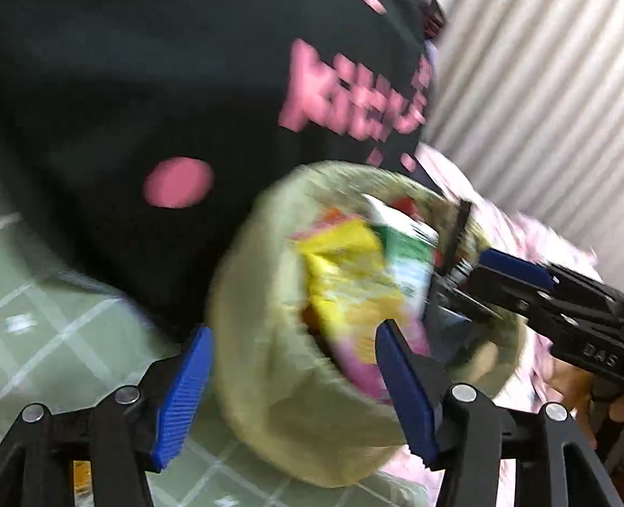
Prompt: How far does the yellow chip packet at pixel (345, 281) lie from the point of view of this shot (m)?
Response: Approximately 0.208 meters.

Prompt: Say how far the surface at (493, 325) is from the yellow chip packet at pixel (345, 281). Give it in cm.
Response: Approximately 14.7 centimeters.

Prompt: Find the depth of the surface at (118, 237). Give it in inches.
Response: Approximately 6.9 inches.

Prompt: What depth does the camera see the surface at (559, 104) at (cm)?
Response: Approximately 133.1 centimeters.

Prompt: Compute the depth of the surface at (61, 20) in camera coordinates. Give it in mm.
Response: Approximately 93 millimeters.

